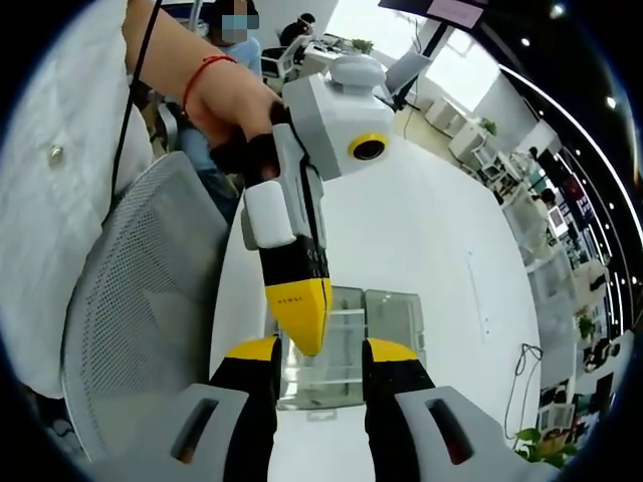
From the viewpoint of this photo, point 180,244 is 21.8 centimetres away.
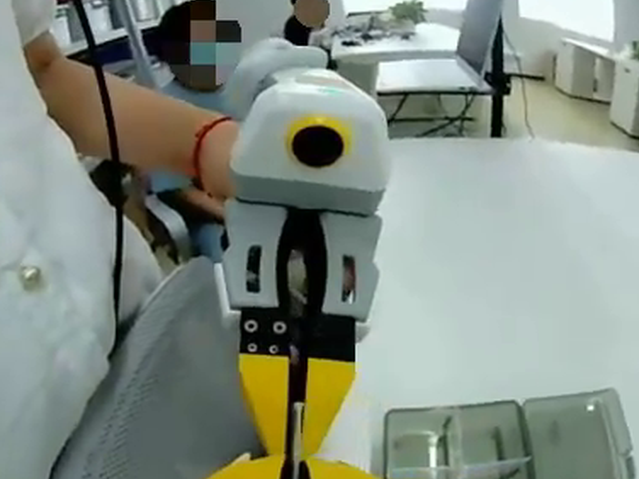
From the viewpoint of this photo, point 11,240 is 13.3 centimetres away.
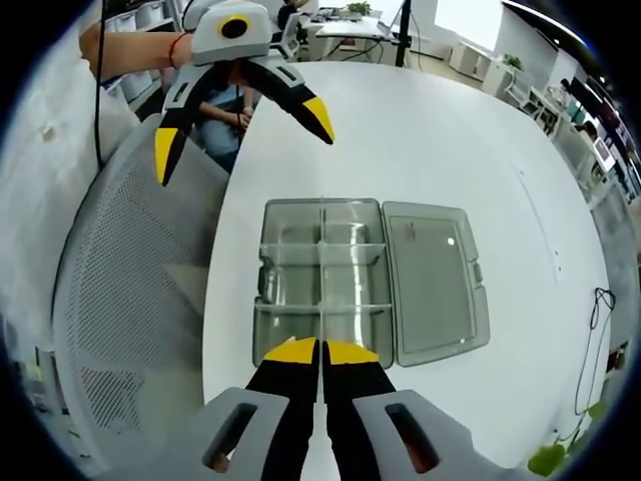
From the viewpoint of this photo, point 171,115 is 11.8 centimetres away.
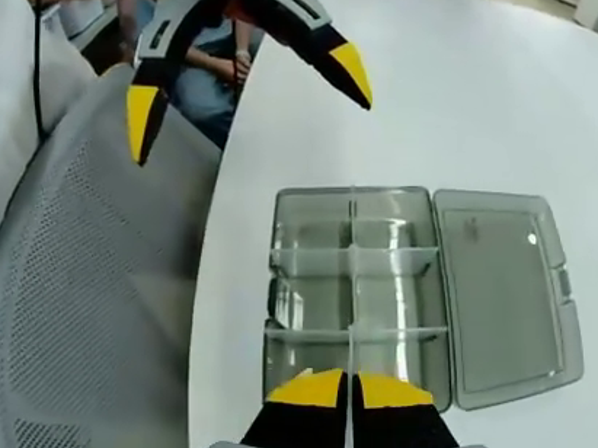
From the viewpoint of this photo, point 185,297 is 28.0 centimetres away.
